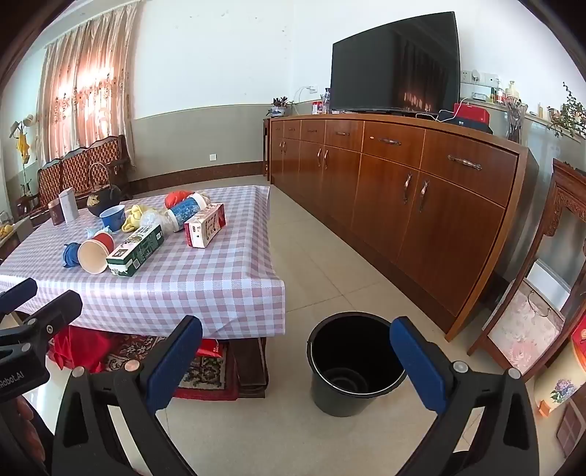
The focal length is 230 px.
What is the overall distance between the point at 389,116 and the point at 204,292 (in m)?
0.983

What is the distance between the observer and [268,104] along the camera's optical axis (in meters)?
2.429

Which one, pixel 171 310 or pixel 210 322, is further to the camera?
pixel 210 322

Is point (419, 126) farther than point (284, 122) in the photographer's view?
No

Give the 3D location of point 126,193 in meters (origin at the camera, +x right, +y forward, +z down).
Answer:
(-2.058, 2.106, -0.726)

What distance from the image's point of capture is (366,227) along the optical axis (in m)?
1.146

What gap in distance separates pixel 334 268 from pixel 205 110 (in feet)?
8.135

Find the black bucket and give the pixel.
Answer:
(353, 360)

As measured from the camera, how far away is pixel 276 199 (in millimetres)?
2055

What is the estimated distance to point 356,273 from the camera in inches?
43.66

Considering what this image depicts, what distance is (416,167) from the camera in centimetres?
75.6

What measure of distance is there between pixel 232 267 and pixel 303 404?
0.482 m

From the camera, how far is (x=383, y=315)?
862 millimetres

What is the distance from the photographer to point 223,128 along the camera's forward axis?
2409mm

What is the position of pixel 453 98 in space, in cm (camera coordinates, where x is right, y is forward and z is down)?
(73.9, 66.6, -72.1)

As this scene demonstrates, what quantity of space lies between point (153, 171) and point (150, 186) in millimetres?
199

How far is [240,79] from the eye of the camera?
2.136 meters

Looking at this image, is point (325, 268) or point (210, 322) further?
point (325, 268)
